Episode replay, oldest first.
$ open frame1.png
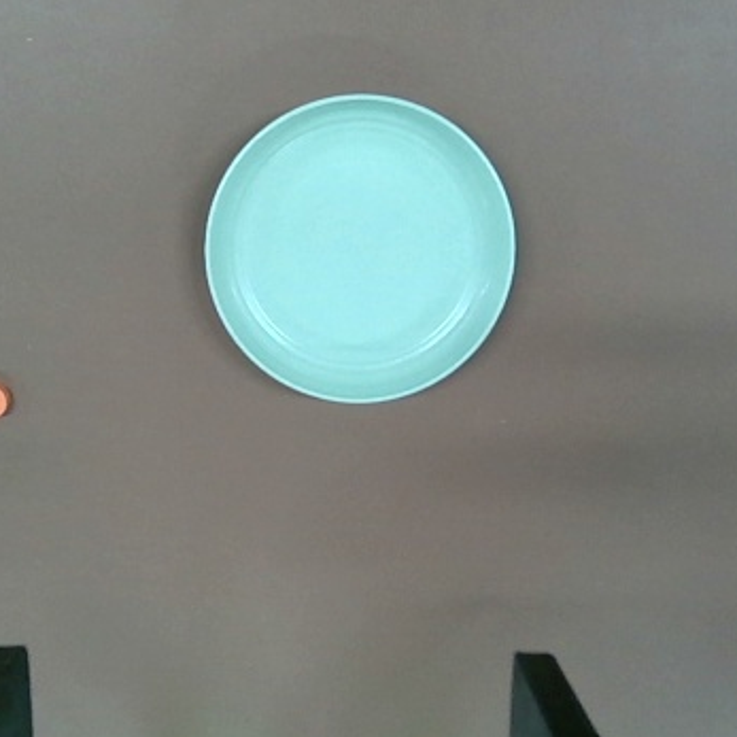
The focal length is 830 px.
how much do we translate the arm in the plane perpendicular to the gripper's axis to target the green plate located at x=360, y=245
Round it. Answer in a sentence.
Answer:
The lateral and vertical move bringing the gripper in line with the green plate located at x=360, y=245 is 0.03m to the right and 0.10m up.
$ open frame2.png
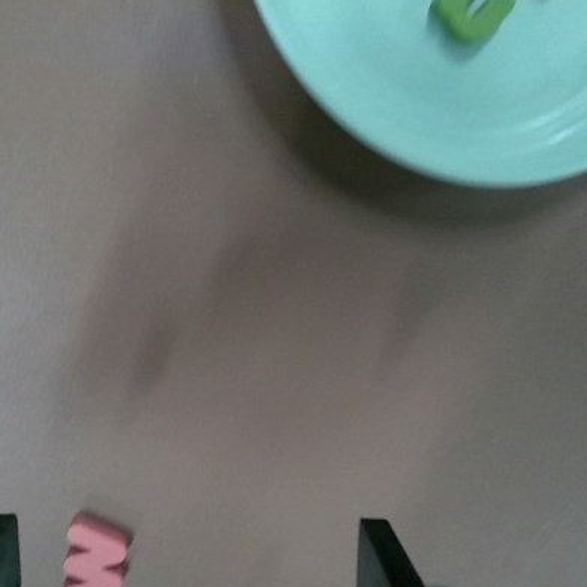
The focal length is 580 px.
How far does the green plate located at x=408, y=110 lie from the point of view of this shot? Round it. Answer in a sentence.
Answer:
Along the camera's viewing axis, the green plate located at x=408, y=110 is 0.21m out.
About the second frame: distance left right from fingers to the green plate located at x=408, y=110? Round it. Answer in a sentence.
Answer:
For the fingers to line up with the green plate located at x=408, y=110, the hand should shift 0.08m to the right.
